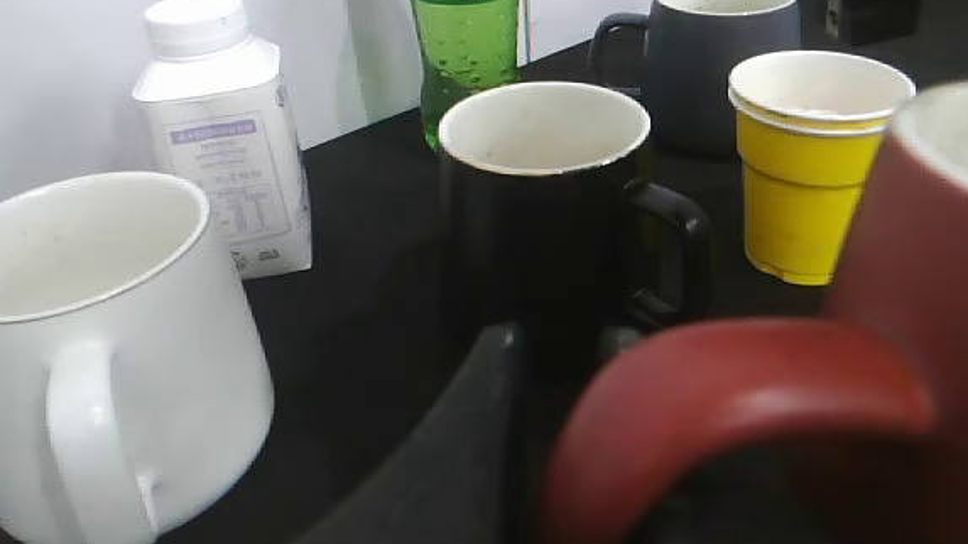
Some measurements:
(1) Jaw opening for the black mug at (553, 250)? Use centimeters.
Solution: 9.6 cm, roughly.
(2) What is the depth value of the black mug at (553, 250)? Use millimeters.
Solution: Close to 291 mm.
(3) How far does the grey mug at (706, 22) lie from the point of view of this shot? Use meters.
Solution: The camera is 0.440 m from the grey mug at (706, 22).
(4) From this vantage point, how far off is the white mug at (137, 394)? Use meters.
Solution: Approximately 0.233 m.
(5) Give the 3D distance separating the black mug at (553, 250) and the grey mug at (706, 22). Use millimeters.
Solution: 200 mm
